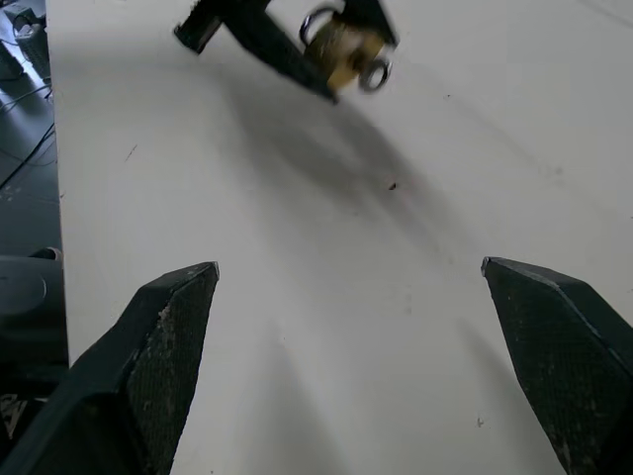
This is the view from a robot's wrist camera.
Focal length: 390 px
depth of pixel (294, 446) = 0.138 m.
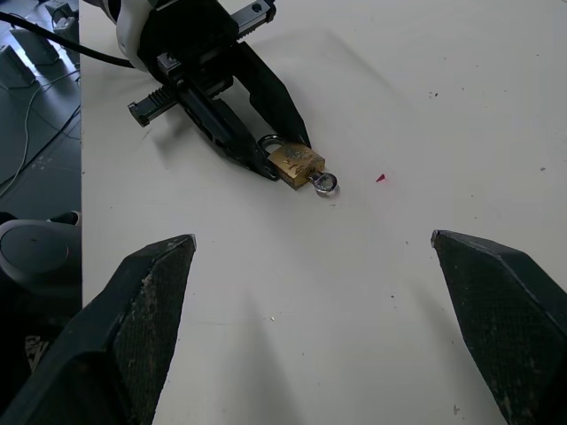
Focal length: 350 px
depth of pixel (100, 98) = 0.270 m.
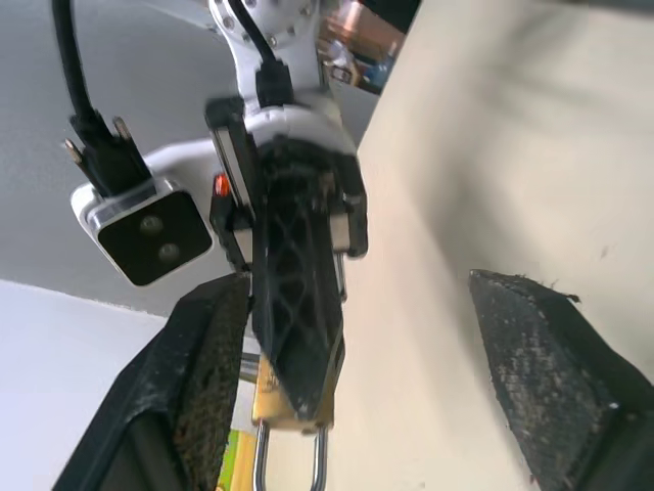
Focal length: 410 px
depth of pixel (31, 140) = 0.537 m.
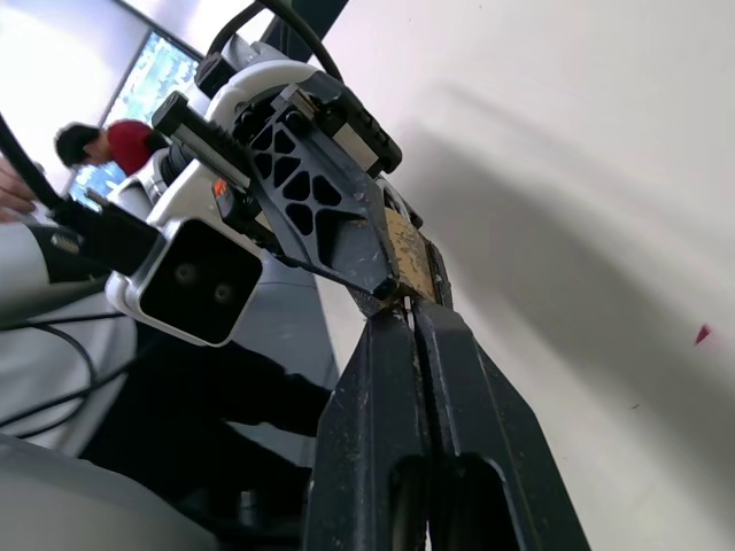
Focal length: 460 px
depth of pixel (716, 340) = 0.149 m.
